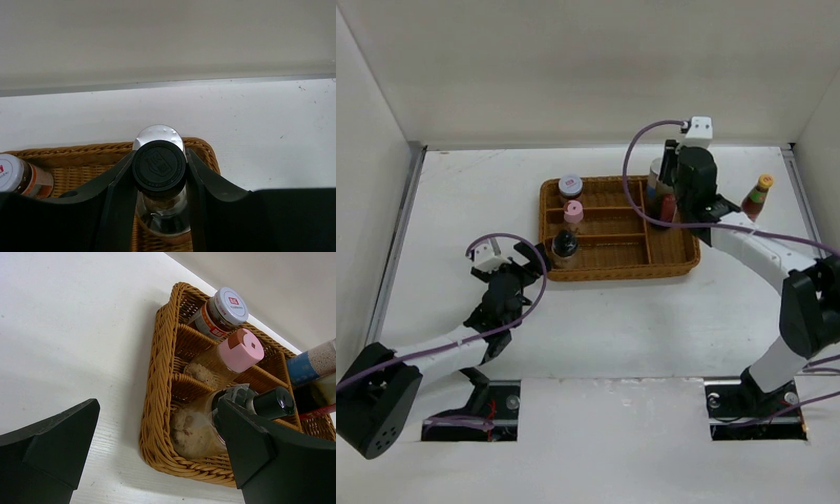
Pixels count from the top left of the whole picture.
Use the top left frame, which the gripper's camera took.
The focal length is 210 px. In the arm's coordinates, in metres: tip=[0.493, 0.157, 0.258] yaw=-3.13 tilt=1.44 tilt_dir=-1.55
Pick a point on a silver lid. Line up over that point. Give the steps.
Silver lid: at (157, 133)
Where the gripper would land: (161, 154)
Offset right in the picture ~ -0.012 m
Offset up in the picture ~ 0.057 m
Picture right, in the arm's axes = (cos(yaw), sin(yaw)) = (cos(-3.13), sin(-3.13)) = (-1.000, -0.012)
Picture up, in the arm's axes = (-sin(yaw), cos(yaw)) = (0.012, -1.000)
Move = offset right * picture right + offset up * picture up = -0.012 * (-1.000, -0.012) + 0.057 * (0.012, -1.000) = (0.013, -0.057) m
Target = tip + move = (0.493, 0.157) + (0.013, -0.057) = (0.506, 0.100) m
Length of the move = sqrt(0.013**2 + (-0.057)**2) = 0.058 m
Lined up already (within 0.02 m)? 0.058 >= 0.02, so no
